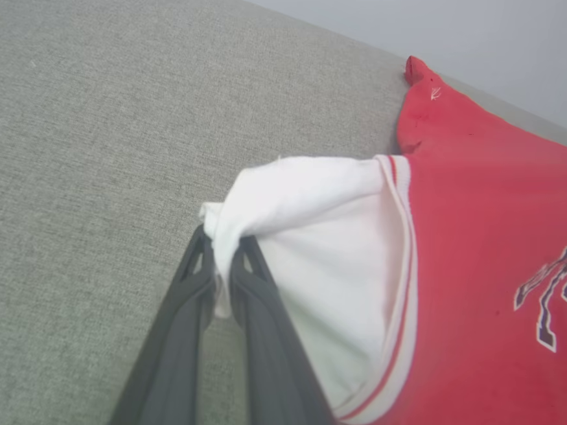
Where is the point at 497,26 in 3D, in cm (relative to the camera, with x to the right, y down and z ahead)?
(33.6, -29.5, 53.7)

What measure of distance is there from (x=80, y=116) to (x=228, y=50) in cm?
14.3

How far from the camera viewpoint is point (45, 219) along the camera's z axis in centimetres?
13.4

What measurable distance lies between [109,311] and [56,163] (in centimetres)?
8.4

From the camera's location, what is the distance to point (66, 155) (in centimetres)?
15.4

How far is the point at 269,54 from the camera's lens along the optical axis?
0.283 m

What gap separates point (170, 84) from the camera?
213 millimetres

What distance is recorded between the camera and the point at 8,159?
0.141 metres

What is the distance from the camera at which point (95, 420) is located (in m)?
0.112

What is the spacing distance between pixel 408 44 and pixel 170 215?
1.861 feet

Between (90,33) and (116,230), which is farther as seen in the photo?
(90,33)

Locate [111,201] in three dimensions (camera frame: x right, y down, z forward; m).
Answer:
(-0.088, -0.006, 0.151)

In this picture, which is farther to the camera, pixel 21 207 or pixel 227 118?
pixel 227 118

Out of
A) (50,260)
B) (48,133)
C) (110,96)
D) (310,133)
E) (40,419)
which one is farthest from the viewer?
(310,133)

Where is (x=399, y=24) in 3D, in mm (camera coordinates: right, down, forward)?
(189, -308, 545)

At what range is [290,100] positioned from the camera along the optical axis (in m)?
0.250

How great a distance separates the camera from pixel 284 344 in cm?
6.5

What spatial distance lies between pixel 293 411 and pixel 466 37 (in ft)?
2.184

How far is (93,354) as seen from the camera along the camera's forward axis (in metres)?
0.120

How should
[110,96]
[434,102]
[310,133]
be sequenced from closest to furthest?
[110,96]
[310,133]
[434,102]

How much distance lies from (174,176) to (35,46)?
0.479 ft

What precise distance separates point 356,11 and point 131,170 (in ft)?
1.653
